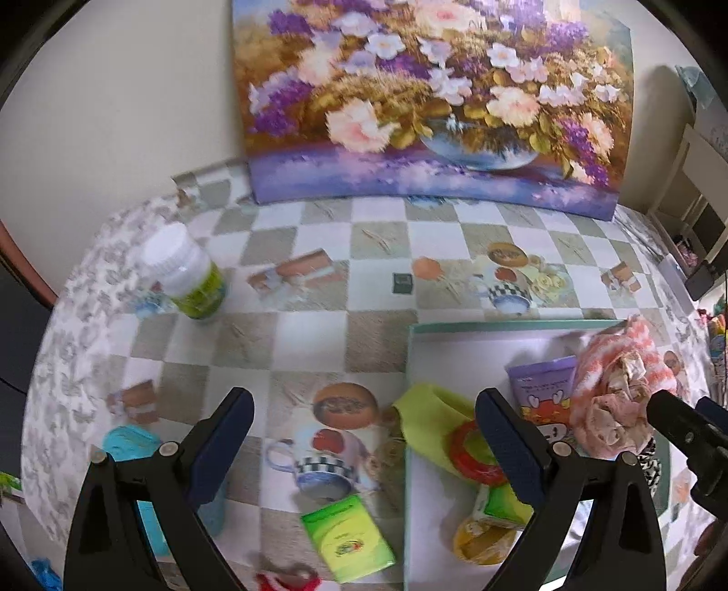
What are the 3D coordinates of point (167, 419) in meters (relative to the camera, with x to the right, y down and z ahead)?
(-0.195, 0.106, 0.213)

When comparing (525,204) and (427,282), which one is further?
(525,204)

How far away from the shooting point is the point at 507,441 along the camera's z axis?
8.0 centimetres

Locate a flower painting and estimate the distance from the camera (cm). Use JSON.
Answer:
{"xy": [432, 105], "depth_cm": 26.3}

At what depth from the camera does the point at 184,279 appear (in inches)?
8.24

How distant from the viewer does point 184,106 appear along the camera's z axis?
30.2cm

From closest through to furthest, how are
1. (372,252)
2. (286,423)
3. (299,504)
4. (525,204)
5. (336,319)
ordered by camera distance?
(299,504) < (286,423) < (336,319) < (372,252) < (525,204)

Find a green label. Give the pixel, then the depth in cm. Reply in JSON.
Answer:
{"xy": [202, 296], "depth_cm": 23.2}

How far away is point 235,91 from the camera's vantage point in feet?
0.992

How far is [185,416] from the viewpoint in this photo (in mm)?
216

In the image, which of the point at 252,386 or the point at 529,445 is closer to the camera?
the point at 529,445

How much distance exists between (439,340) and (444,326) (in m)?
0.022

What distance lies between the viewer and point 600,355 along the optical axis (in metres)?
0.173

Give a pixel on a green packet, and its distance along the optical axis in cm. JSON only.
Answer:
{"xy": [347, 538], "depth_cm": 14.6}

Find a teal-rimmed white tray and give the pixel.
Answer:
(412, 345)

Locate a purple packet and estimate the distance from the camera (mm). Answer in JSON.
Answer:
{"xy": [541, 390], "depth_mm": 182}

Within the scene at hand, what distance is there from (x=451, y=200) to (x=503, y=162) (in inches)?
3.74

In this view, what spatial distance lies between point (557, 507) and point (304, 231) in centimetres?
34.2

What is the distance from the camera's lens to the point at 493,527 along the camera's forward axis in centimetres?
14.2

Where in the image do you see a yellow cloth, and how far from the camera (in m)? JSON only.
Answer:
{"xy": [427, 418], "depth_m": 0.172}

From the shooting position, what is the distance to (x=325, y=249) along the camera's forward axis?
1.014 feet

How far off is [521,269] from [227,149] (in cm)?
49.7

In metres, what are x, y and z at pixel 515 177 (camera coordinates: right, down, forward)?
(0.213, -0.188, 0.315)
